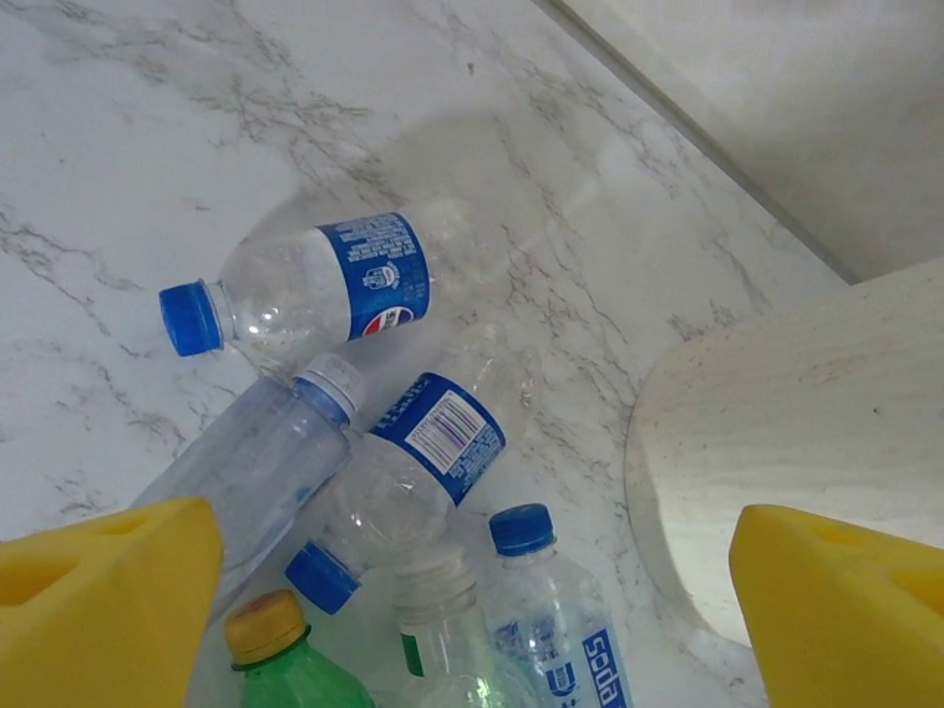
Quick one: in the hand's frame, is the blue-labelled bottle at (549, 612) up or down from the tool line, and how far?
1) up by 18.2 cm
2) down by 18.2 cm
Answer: 2
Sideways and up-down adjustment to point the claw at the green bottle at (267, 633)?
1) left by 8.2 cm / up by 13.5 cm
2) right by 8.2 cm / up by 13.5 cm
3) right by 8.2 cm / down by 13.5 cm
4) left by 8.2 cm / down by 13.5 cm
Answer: 4
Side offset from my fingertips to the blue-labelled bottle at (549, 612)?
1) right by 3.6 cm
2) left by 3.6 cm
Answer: 1
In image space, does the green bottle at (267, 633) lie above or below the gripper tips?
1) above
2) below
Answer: 2
